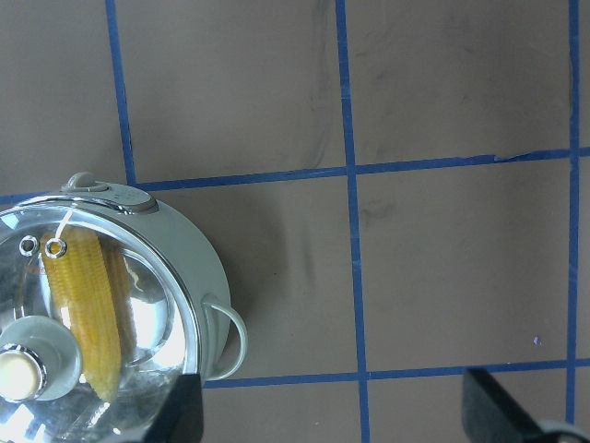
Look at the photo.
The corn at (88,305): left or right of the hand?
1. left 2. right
1

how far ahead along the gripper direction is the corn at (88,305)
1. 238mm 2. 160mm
1

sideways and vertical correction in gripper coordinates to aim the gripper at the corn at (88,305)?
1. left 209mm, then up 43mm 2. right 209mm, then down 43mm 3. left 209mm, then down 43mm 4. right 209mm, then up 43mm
3

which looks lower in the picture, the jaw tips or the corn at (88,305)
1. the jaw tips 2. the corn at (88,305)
1

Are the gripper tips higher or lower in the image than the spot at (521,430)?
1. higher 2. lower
1

